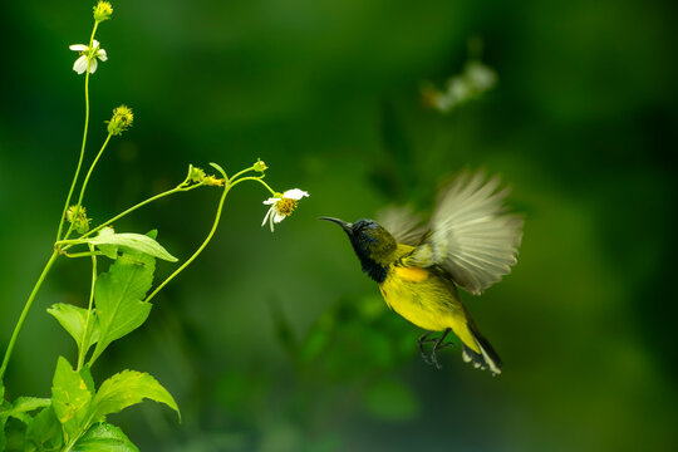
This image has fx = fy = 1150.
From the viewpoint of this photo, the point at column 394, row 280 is 556 millimetres away.
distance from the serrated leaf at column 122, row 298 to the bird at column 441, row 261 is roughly 156 millimetres
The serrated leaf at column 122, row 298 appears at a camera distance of 511 millimetres.
